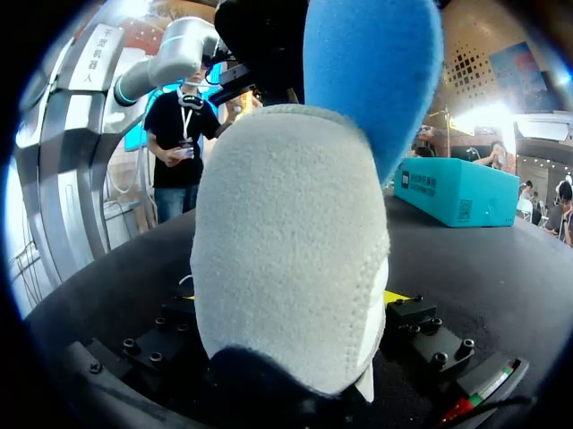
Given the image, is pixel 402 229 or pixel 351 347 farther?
pixel 402 229

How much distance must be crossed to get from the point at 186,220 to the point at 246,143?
423mm

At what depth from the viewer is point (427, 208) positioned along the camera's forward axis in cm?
38.5

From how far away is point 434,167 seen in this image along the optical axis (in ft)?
1.127

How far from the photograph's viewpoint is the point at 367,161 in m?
0.050

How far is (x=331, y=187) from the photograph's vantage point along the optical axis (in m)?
0.045

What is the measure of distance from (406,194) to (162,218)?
1.184 meters

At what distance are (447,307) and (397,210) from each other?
35.1 cm

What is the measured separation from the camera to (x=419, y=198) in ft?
1.402

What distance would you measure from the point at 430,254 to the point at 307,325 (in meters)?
0.248

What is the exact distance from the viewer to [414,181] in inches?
18.02

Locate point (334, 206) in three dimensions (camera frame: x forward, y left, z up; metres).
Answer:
(0.045, -0.009, 0.003)

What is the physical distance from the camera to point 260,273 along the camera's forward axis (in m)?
0.043

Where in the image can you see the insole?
(376, 71)

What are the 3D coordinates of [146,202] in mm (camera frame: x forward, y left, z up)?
(1482, 1593, 183)

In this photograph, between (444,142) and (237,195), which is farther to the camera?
(444,142)

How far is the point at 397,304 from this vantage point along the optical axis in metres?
0.071

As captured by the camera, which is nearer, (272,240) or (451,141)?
(272,240)
